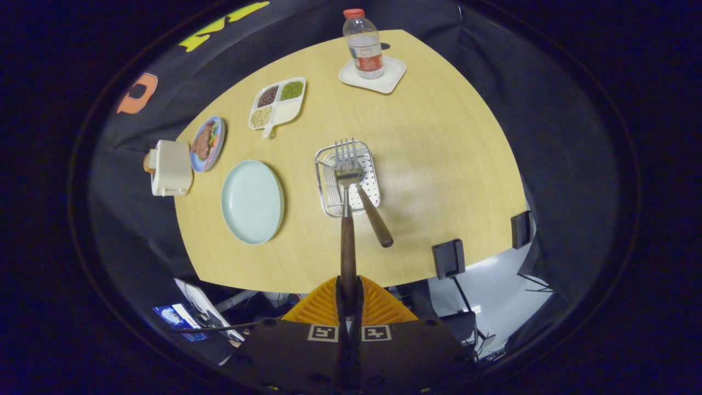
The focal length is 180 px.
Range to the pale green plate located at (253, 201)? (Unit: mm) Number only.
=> 367
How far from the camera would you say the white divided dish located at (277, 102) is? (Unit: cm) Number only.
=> 33.9
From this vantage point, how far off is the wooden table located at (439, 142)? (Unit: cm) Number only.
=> 28.8
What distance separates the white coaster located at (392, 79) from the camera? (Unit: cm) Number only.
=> 29.0
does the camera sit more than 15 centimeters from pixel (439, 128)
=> Yes.
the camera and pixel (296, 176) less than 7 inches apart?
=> No.
